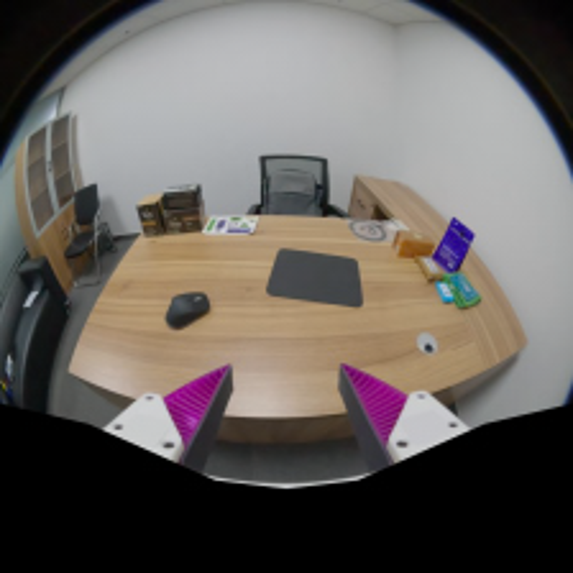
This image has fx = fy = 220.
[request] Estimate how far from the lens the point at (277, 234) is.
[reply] 0.785 m
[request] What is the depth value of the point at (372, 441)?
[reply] 0.077 m
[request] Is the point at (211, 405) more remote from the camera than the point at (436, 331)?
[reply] no
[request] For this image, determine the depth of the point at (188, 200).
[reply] 0.694 m
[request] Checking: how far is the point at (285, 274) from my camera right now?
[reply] 0.631 m
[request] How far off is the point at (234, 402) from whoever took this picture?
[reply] 0.371 m
